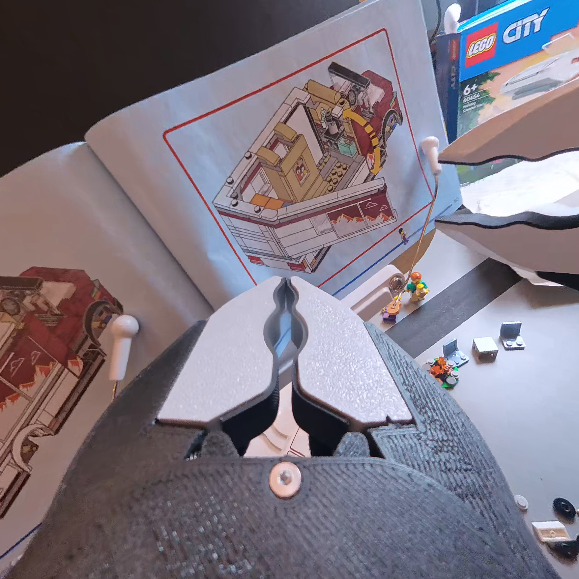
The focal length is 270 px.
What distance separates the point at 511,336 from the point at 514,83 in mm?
308

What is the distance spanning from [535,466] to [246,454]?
0.244 m

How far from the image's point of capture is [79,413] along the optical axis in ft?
0.384

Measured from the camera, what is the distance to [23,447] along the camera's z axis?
0.111 m

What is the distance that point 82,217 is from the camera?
105 millimetres

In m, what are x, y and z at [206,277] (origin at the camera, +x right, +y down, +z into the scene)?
(-0.038, -0.005, 0.121)

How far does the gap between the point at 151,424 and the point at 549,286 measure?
39.6 cm

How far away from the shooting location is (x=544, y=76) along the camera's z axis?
1.075ft

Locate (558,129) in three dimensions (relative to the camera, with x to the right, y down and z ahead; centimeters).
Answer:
(10.5, -6.2, 10.7)

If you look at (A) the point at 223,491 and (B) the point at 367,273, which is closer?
(A) the point at 223,491

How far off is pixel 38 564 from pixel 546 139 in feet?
0.627

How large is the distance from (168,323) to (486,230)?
166mm

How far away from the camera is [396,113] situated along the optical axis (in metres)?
0.157

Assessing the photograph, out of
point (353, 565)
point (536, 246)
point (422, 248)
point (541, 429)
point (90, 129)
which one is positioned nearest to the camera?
point (353, 565)

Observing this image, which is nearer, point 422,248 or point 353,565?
point 353,565

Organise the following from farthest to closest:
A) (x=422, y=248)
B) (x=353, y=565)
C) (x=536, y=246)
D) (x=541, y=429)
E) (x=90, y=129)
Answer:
(x=541, y=429)
(x=422, y=248)
(x=536, y=246)
(x=90, y=129)
(x=353, y=565)

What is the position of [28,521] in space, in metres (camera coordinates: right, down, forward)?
(-0.118, 0.105, 0.115)

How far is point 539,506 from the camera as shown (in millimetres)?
183

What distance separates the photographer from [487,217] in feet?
0.479

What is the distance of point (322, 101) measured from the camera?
133mm

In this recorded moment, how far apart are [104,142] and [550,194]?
1.423ft

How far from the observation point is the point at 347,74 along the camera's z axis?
0.138 metres

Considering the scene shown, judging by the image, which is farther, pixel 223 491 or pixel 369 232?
pixel 369 232
